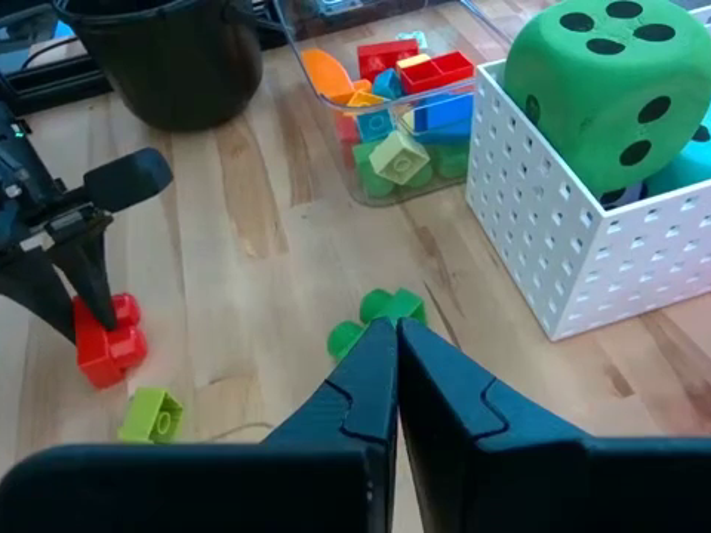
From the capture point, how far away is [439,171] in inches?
15.73

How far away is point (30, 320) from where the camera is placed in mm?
379

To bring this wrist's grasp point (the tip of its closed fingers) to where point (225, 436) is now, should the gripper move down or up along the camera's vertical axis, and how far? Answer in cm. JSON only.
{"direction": "down", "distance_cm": 8.9}

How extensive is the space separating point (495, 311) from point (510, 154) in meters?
0.108

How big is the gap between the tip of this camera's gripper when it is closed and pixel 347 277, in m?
0.260

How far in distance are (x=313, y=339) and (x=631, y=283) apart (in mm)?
204

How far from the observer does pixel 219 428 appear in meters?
0.308

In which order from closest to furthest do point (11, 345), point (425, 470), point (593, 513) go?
1. point (593, 513)
2. point (425, 470)
3. point (11, 345)

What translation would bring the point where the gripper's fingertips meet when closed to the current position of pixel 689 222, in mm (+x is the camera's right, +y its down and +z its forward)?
(159, -40, 133)

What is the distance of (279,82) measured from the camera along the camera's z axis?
0.546 meters

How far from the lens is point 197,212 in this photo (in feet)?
1.414

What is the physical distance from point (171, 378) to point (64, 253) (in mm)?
107

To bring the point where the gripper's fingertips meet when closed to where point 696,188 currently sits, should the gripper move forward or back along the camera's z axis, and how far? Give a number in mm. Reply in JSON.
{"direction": "forward", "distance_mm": 113}

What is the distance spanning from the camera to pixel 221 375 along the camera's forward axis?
330 mm

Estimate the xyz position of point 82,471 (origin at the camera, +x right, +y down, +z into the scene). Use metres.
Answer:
(-0.020, 0.015, 0.035)

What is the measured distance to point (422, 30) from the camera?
1.902ft

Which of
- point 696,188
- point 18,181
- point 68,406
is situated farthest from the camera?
point 68,406

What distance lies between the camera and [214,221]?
422 mm

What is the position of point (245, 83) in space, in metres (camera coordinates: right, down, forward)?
(-0.112, -0.186, 0.489)

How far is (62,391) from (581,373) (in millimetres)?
349

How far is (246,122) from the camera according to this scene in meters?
0.506

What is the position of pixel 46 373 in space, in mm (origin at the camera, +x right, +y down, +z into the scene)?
(-223, 78, 347)

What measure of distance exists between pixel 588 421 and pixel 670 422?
0.149ft

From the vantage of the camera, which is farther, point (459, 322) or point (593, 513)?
point (459, 322)

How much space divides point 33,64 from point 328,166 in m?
0.458

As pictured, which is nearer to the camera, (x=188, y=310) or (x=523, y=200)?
(x=523, y=200)

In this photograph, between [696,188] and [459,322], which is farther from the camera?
[459,322]
